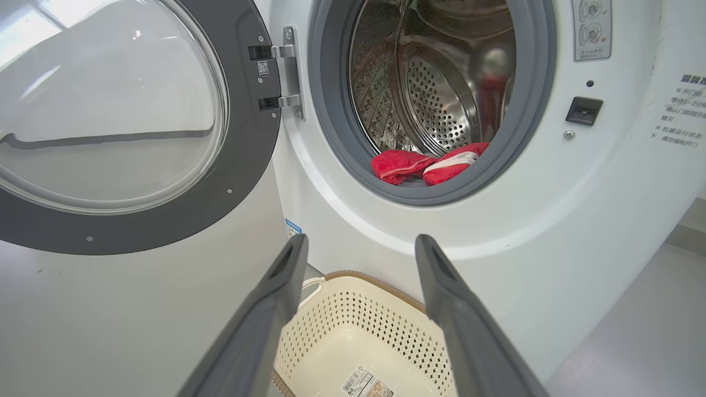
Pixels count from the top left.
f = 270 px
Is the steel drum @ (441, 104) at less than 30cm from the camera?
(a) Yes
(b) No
b
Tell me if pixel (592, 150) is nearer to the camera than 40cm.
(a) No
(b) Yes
b
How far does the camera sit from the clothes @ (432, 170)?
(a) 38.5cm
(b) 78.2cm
a
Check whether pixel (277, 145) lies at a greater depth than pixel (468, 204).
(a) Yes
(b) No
a
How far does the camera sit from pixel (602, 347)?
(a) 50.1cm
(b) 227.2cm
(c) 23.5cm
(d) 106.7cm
a
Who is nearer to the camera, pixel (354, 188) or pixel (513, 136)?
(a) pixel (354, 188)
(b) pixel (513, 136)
b
